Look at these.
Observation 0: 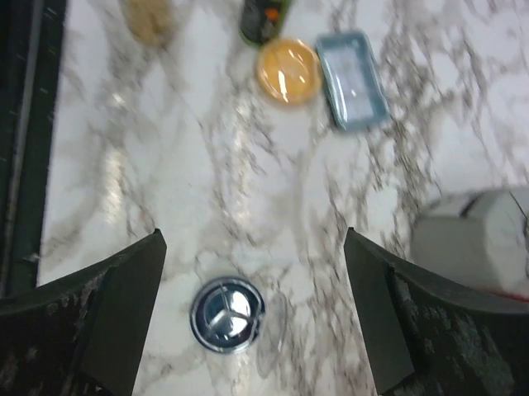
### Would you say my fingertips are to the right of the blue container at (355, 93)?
No

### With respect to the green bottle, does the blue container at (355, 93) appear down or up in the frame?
Down

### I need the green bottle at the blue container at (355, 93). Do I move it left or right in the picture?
Right

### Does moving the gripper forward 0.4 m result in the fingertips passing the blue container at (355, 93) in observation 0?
Yes

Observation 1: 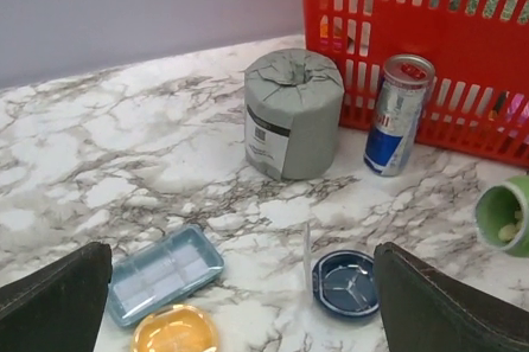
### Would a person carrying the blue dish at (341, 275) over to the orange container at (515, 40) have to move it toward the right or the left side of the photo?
Right

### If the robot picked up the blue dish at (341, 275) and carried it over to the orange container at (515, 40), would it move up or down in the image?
Up

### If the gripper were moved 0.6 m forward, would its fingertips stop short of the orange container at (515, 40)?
No

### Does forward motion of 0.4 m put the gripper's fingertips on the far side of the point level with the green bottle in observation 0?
Yes

